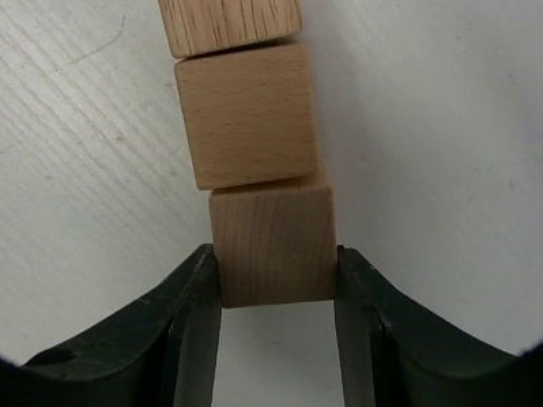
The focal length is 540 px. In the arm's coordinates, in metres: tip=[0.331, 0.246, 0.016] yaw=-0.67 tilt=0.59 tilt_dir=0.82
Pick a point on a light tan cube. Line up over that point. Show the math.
Light tan cube: pixel (272, 240)
Where the gripper would land: (277, 257)
Offset right in the image: about -0.002 m
Offset up in the image: about 0.012 m
Image right, in the arm's axes = (cos(yaw), sin(yaw)) = (cos(-0.67), sin(-0.67)) = (0.784, -0.621)
Image up, in the arm's axes = (-sin(yaw), cos(yaw)) = (0.621, 0.784)
Move = offset right * image right + offset up * image up = -0.002 * (0.784, -0.621) + 0.012 * (0.621, 0.784) = (0.006, 0.011) m
Target = tip + move = (0.331, 0.246) + (0.006, 0.011) = (0.337, 0.257) m
Length of the move = sqrt(0.006^2 + 0.011^2) = 0.013 m
Lined up already (within 0.02 m)? 0.013 < 0.02, so yes
